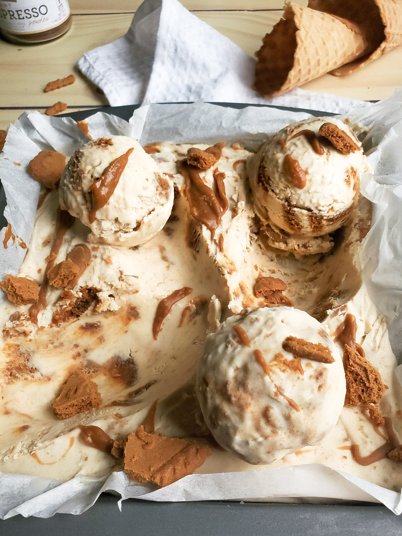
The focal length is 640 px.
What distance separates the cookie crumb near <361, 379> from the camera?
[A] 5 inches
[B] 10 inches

B

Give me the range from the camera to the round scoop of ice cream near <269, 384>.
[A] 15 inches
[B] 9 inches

B

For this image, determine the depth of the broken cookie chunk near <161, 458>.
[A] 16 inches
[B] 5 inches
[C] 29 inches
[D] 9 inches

D

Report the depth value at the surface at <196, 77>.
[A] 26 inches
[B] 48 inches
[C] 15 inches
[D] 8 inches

C

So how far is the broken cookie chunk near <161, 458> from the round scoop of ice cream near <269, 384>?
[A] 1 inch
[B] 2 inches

B

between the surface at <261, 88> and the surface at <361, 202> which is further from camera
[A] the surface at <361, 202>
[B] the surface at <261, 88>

B

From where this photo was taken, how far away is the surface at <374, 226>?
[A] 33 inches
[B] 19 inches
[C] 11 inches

C

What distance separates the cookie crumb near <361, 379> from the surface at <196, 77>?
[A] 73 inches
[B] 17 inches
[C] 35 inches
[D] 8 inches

D

